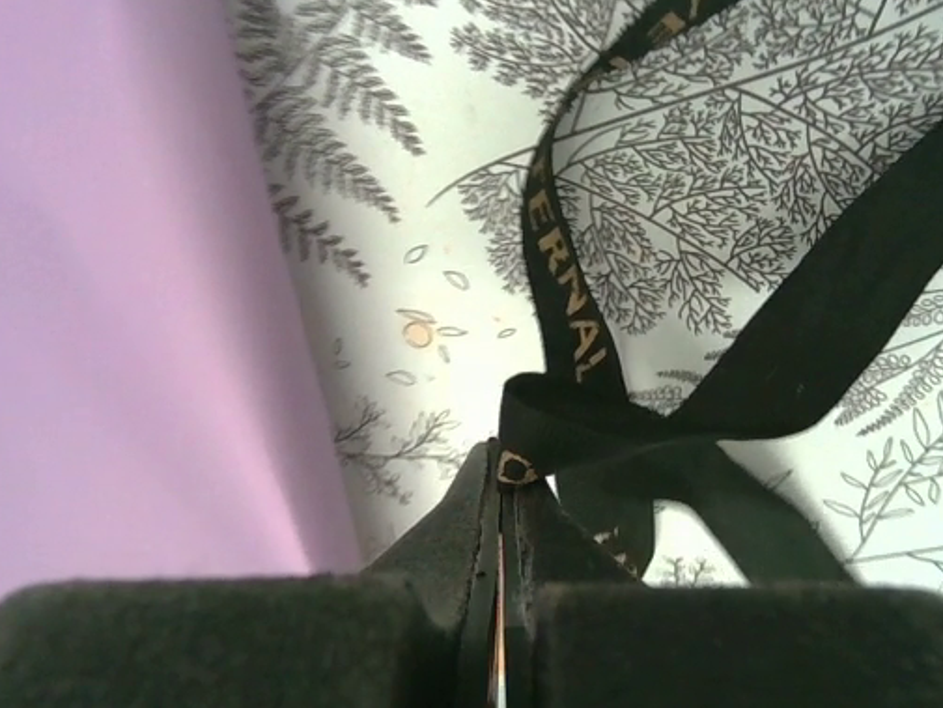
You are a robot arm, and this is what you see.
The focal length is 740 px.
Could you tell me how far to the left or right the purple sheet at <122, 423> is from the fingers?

For the purple sheet at <122, 423>: 12.7 centimetres to the left.

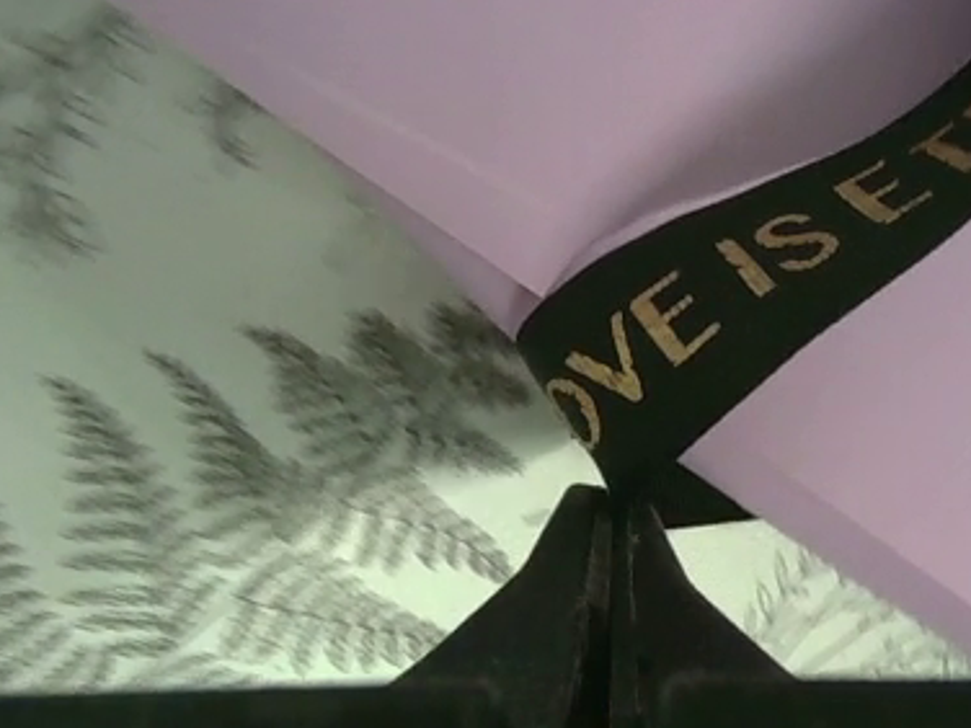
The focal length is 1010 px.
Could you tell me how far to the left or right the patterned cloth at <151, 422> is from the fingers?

For the patterned cloth at <151, 422>: 6.3 centimetres to the left.

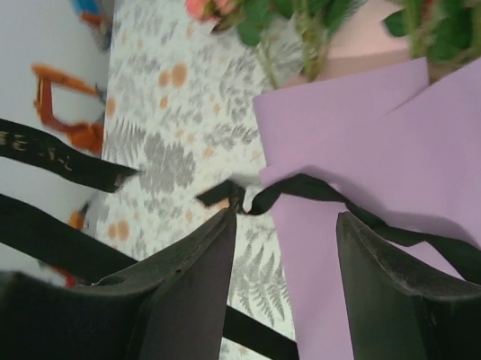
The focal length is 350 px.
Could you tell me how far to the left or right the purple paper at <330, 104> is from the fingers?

For the purple paper at <330, 104>: 4.1 centimetres to the right.

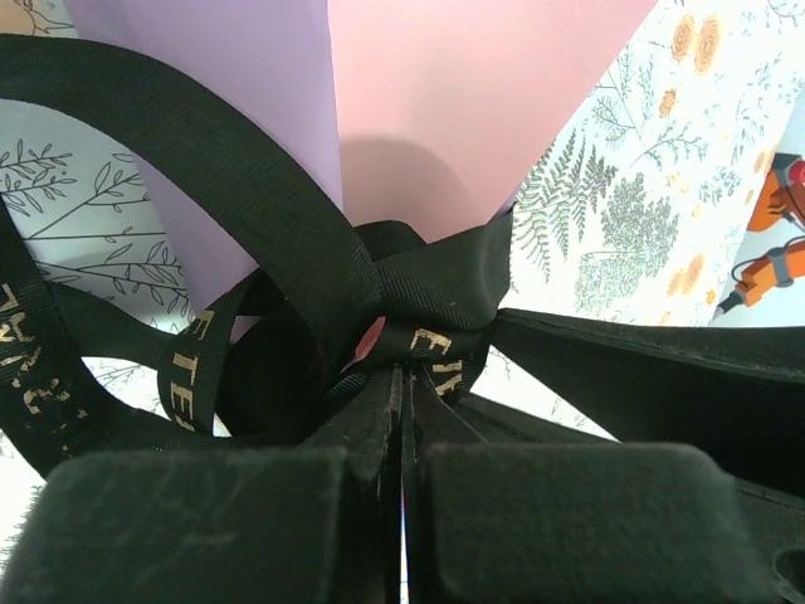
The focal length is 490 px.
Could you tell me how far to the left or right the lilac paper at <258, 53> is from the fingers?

For the lilac paper at <258, 53>: 2.8 centimetres to the left.

